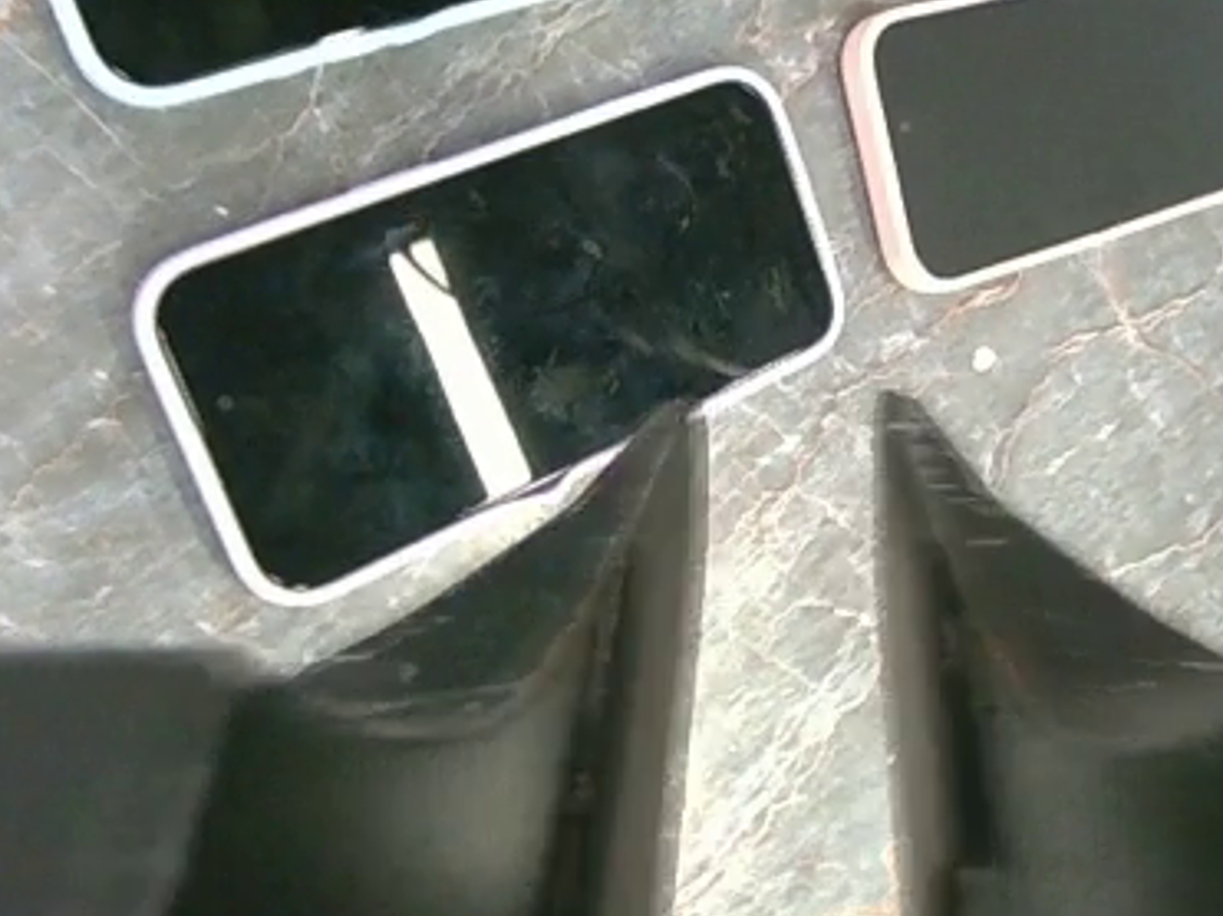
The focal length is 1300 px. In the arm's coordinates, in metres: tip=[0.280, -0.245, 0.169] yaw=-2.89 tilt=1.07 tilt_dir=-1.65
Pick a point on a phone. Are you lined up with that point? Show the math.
Phone: pixel (397, 357)
Spot straight below the gripper: (445, 424)
Gap right in the image ≈ -0.011 m
Gap up in the image ≈ 0.014 m
Image right, in the arm's axes = (cos(yaw), sin(yaw)) = (cos(-2.89), sin(-2.89)) = (-0.969, -0.249)
Image up, in the arm's axes = (-sin(yaw), cos(yaw)) = (0.249, -0.969)
Move = gap right × image right + gap up × image up = -0.011 × (-0.969, -0.249) + 0.014 × (0.249, -0.969) = (0.014, -0.011) m
New position = tip + move = (0.280, -0.245) + (0.014, -0.011) = (0.294, -0.256) m
Length of the move = √(0.014² + (-0.011)²) = 0.018 m
Lined up (within 0.02 m)? 0.018 < 0.02, so yes
